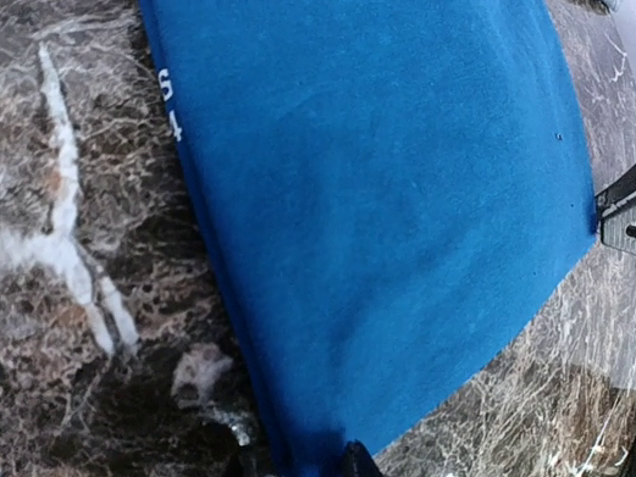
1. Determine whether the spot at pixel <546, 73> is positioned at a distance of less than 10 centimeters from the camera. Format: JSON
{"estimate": false}
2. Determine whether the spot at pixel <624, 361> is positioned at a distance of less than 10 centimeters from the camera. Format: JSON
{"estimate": false}
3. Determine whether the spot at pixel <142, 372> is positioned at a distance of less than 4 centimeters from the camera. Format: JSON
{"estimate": false}
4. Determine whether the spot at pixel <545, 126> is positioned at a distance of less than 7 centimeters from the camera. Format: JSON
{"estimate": false}
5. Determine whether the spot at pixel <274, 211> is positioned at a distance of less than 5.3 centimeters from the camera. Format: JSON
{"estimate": false}
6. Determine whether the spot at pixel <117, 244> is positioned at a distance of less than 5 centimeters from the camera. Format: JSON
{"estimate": false}
